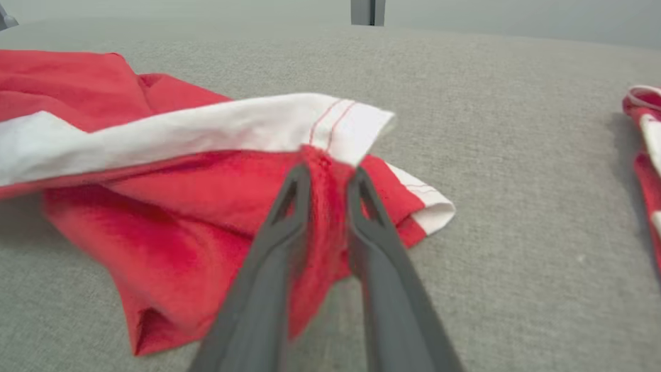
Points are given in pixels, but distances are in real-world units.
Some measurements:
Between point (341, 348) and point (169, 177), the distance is 9.1 centimetres.
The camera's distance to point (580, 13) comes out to 51.6 centimetres.
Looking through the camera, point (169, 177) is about 13.3 centimetres away.
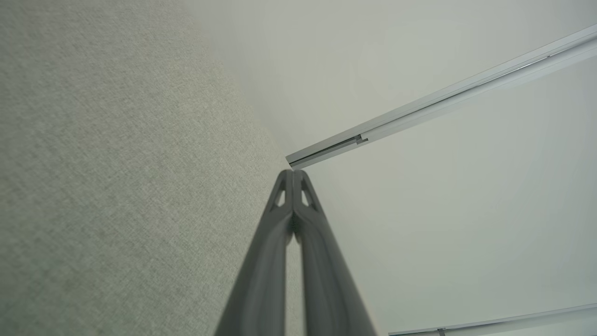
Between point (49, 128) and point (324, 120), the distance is 61.0 centimetres.
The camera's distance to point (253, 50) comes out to 62.3 centimetres.
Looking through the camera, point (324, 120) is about 68.4 centimetres away.
